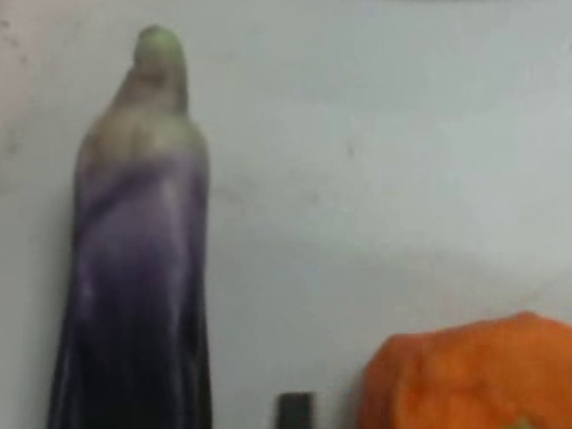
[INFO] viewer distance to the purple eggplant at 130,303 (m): 0.215
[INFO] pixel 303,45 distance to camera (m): 0.257
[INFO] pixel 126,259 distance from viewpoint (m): 0.217
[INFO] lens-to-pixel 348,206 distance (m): 0.247
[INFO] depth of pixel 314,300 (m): 0.242
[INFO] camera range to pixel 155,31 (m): 0.233
